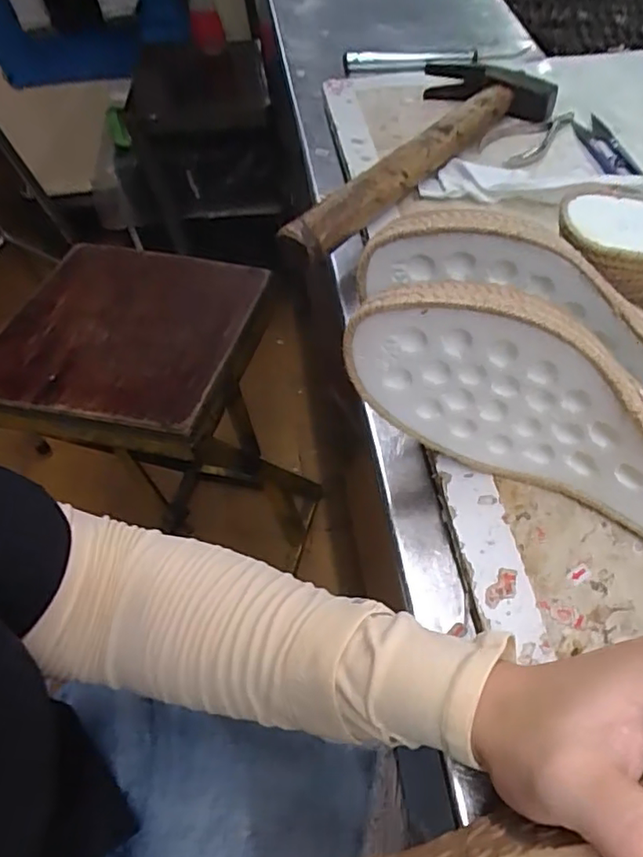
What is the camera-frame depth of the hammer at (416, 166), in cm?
44.8
